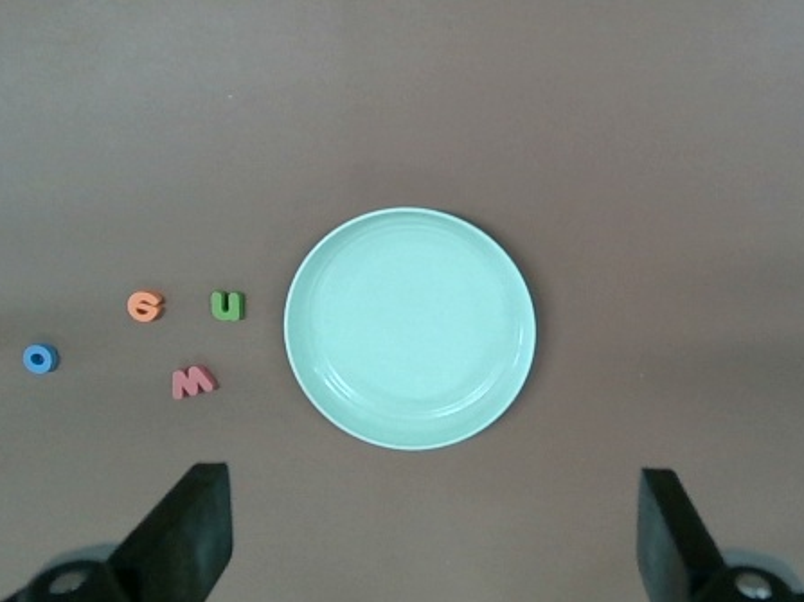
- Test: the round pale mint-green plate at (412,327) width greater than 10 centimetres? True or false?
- True.
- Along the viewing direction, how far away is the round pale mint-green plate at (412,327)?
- Depth: 566 millimetres.
